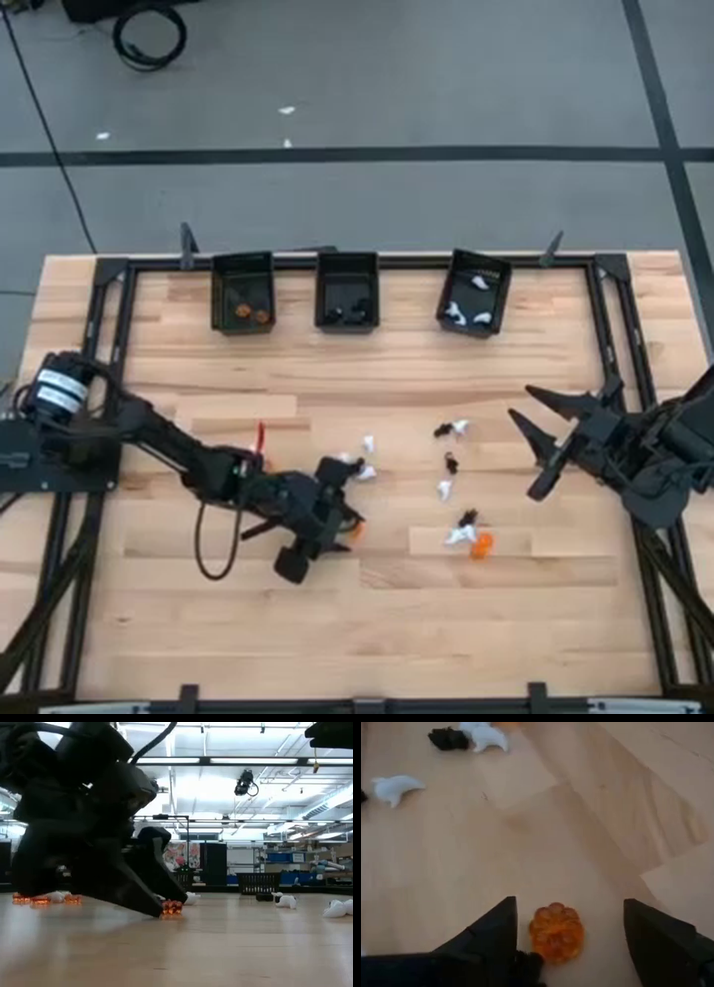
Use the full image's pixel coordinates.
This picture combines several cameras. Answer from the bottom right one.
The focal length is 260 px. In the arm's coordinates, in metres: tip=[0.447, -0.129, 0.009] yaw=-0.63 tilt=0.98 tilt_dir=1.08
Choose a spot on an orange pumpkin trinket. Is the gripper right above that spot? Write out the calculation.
Orange pumpkin trinket: pixel (557, 932)
Where the gripper would land: (585, 920)
Offset right in the picture ≈ -0.011 m
Offset up in the picture ≈ -0.008 m
Picture right, in the arm's axes = (cos(yaw), sin(yaw)) = (cos(-0.63), sin(-0.63)) = (0.808, -0.589)
Picture up, in the arm's axes = (-sin(yaw), cos(yaw)) = (0.589, 0.808)
Move = offset right × picture right + offset up × picture up = -0.011 × (0.808, -0.589) + (-0.008) × (0.589, 0.808) = (-0.014, 0.000) m
New position = tip + move = (0.447, -0.129) + (-0.014, 0.000) = (0.433, -0.129) m
Length of the move = √((-0.014)² + 0.000²) = 0.014 m
Lined up (within 0.02 m)? 0.014 < 0.02, so yes
